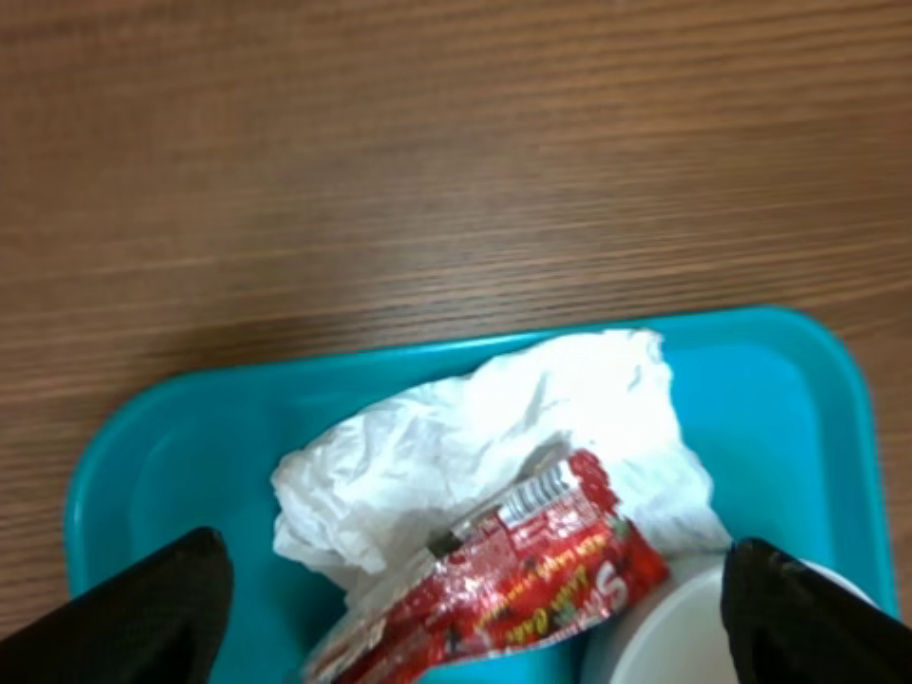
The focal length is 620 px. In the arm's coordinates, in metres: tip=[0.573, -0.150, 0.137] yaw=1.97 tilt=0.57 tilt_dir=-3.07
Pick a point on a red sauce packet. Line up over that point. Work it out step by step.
Red sauce packet: pixel (540, 567)
Where the gripper would land: (406, 467)
Offset right in the picture ≈ 0.047 m
Offset up in the picture ≈ -0.034 m
Picture right, in the arm's axes = (cos(yaw), sin(yaw)) = (cos(1.97), sin(1.97)) = (-0.389, 0.921)
Picture up, in the arm's axes = (-sin(yaw), cos(yaw)) = (-0.921, -0.389)
Move = offset right × picture right + offset up × picture up = 0.047 × (-0.389, 0.921) + (-0.034) × (-0.921, -0.389) = (0.013, 0.057) m
New position = tip + move = (0.573, -0.150) + (0.013, 0.057) = (0.586, -0.093) m
Distance to move = √(0.013² + 0.057²) = 0.058 m
Lined up before the move (within 0.02 m)? 0.058 ≥ 0.02, so no
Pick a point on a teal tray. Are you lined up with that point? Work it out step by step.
Teal tray: pixel (772, 405)
Where the gripper would land: (406, 467)
Offset right in the picture ≈ 0.155 m
Offset up in the picture ≈ 0.022 m
Picture right, in the arm's axes = (cos(yaw), sin(yaw)) = (cos(1.97), sin(1.97)) = (-0.389, 0.921)
Picture up, in the arm's axes = (-sin(yaw), cos(yaw)) = (-0.921, -0.389)
Move = offset right × picture right + offset up × picture up = 0.155 × (-0.389, 0.921) + 0.022 × (-0.921, -0.389) = (-0.081, 0.134) m
New position = tip + move = (0.573, -0.150) + (-0.081, 0.134) = (0.492, -0.016) m
Distance to move = √((-0.081)² + 0.134²) = 0.157 m
Lined up (within 0.02 m)? 0.157 ≥ 0.02, so no
